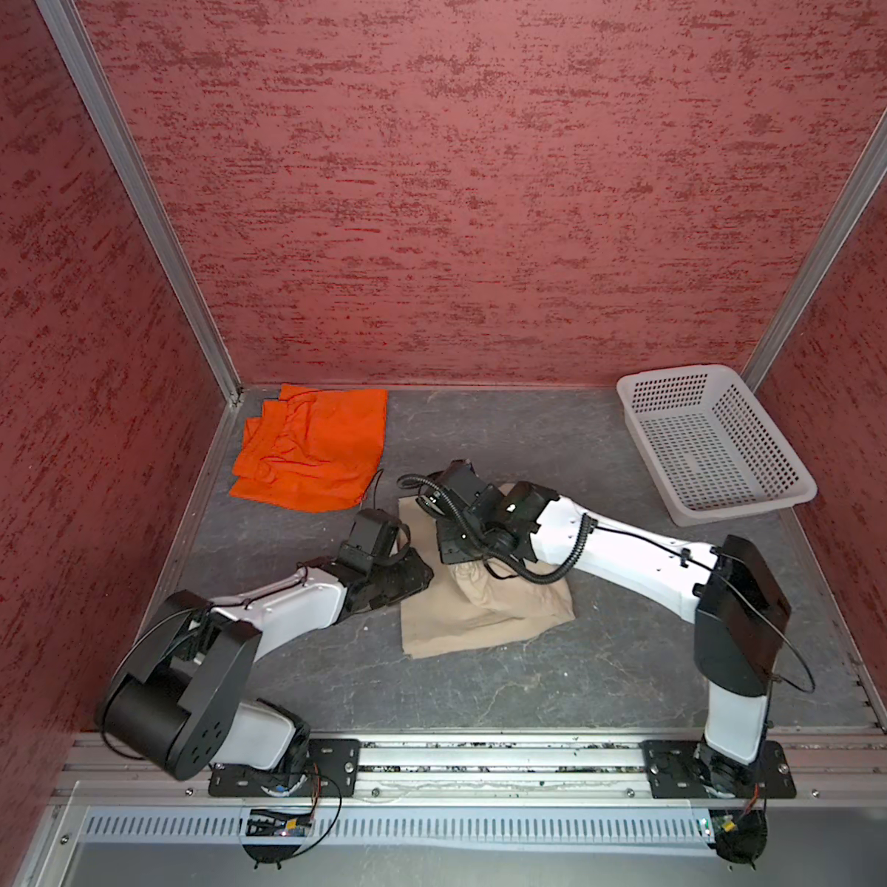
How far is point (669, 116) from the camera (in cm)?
82.0
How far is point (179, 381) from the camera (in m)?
1.06
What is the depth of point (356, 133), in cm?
83.9
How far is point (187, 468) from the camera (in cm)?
109.0
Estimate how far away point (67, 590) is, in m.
0.76
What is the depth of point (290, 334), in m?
1.16
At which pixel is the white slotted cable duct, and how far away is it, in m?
(214, 828), 0.713 m
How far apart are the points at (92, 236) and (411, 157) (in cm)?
50.2
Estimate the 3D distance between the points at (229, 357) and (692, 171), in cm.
99.7
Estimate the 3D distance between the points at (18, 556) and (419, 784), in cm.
60.3
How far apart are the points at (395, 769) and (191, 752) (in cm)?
41.4
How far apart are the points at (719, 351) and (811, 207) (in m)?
0.33
